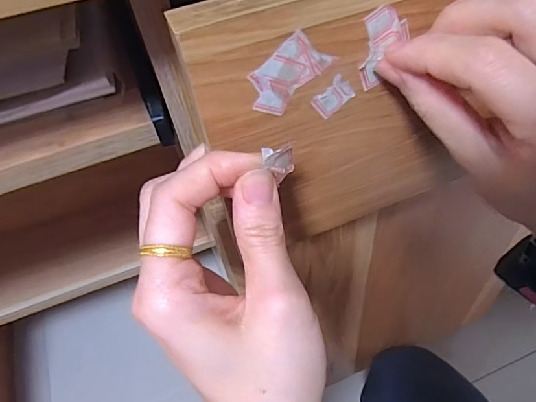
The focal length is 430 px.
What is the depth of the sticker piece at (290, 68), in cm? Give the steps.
Endpoints: (312, 44), (252, 107)
Real span: about 3.5 cm
Span in pixels = sqrt((312 - 252)^2 + (107 - 44)^2) = 87 px
Distance from the camera = focal length * real span / span in pixels = 430 * 3.5 / 87 = 17.3 cm
